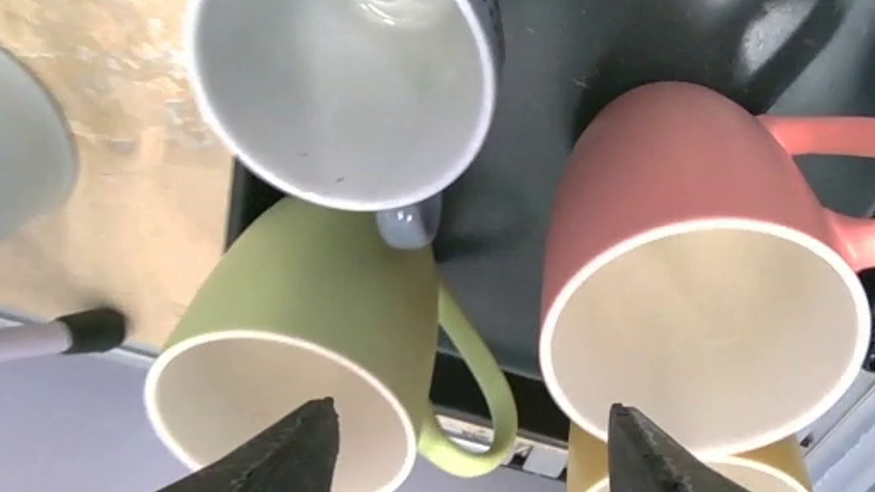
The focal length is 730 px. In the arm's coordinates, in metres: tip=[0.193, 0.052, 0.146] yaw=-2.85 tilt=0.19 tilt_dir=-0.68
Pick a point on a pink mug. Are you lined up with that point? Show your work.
Pink mug: pixel (703, 298)
Going straight down, the gripper lands at: (530, 112)
Gap right in the image ≈ 0.060 m
Gap up in the image ≈ -0.033 m
Image right, in the arm's axes = (cos(yaw), sin(yaw)) = (cos(-2.85), sin(-2.85)) = (-0.958, -0.287)
Image up, in the arm's axes = (-sin(yaw), cos(yaw)) = (0.287, -0.958)
Move = gap right · image right + gap up · image up = 0.060 · (-0.958, -0.287) + (-0.033) · (0.287, -0.958) = (-0.067, 0.014) m
New position = tip + move = (0.193, 0.052) + (-0.067, 0.014) = (0.126, 0.066) m
Length of the move = √((-0.067)² + 0.014²) = 0.068 m
Lined up (within 0.02 m)? 0.068 ≥ 0.02, so no
